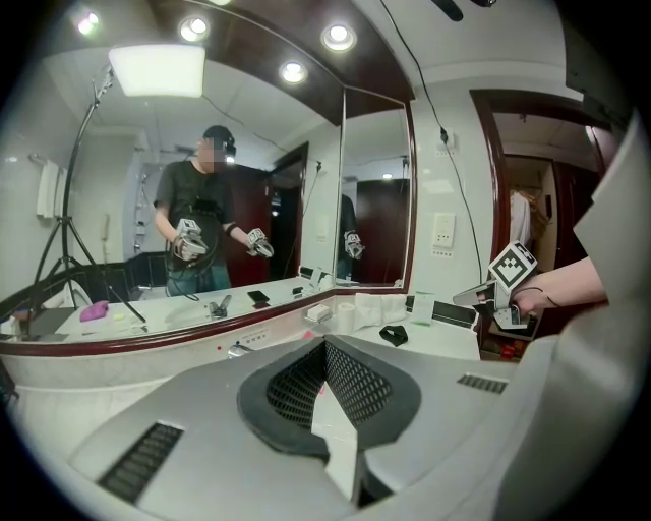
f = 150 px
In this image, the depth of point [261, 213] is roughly 66.7 inches.
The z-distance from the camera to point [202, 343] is 11.6 inches.
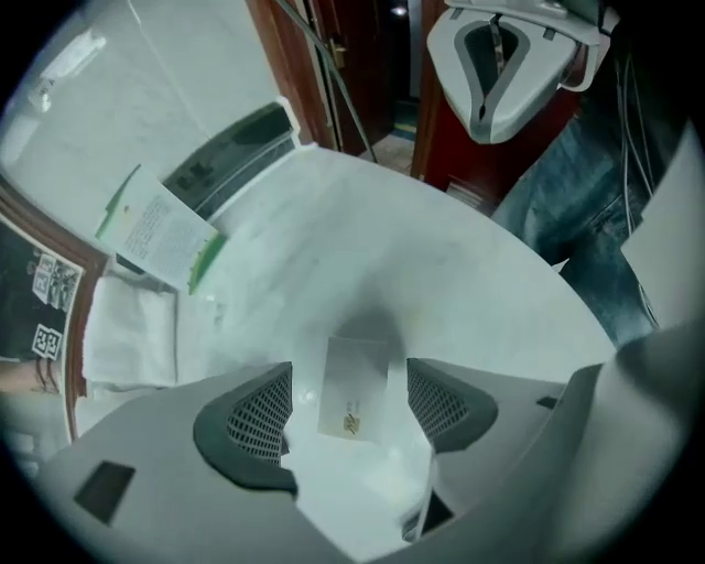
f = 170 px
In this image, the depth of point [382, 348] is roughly 3.7 inches.
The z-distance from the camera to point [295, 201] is 7.7 inches.
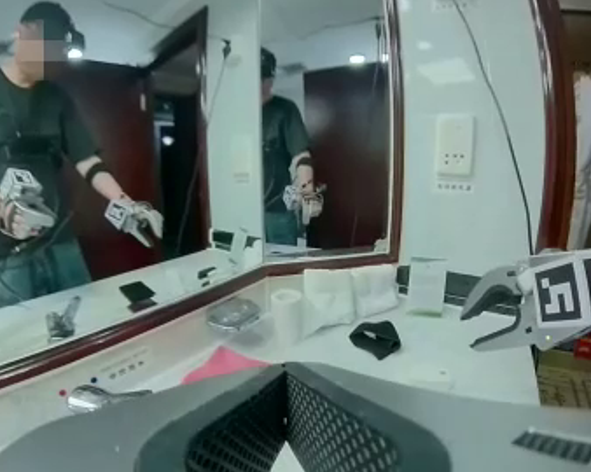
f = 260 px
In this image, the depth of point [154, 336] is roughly 16.1 inches.
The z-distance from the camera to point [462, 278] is 25.0 inches.
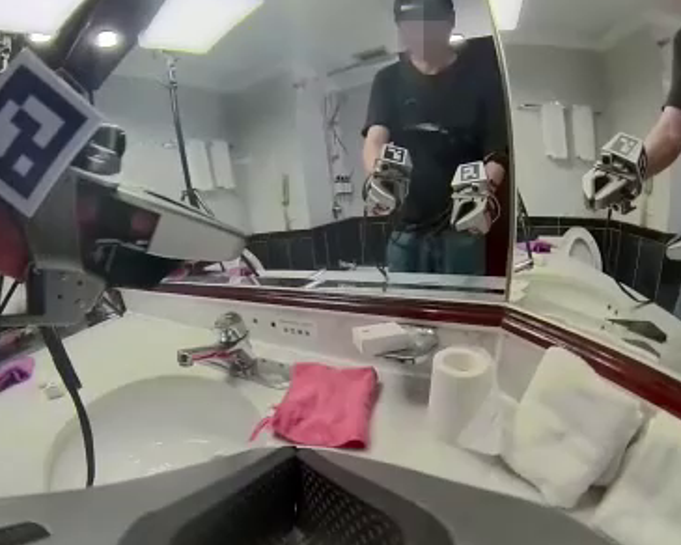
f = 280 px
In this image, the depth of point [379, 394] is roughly 16.1 inches.
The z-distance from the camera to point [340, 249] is 99.8 inches.
